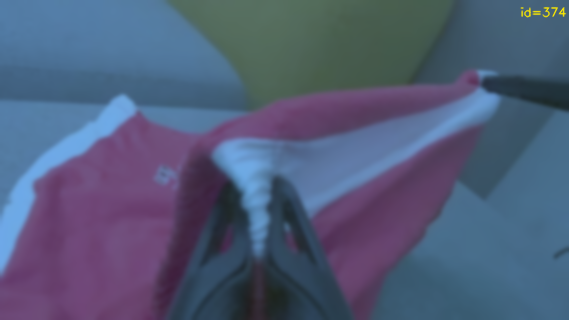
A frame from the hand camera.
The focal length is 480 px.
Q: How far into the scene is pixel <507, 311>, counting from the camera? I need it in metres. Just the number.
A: 0.412
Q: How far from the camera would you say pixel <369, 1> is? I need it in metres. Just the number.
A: 0.704
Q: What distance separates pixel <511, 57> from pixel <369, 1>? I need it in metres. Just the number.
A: 0.291
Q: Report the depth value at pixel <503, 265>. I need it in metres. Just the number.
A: 0.489
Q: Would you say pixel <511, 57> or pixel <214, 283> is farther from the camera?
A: pixel <511, 57>
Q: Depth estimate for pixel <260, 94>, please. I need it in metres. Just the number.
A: 0.784
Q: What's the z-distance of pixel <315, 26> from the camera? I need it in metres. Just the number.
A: 0.720
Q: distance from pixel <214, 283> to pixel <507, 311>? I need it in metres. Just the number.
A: 0.408
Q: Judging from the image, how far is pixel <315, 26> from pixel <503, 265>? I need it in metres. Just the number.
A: 0.423
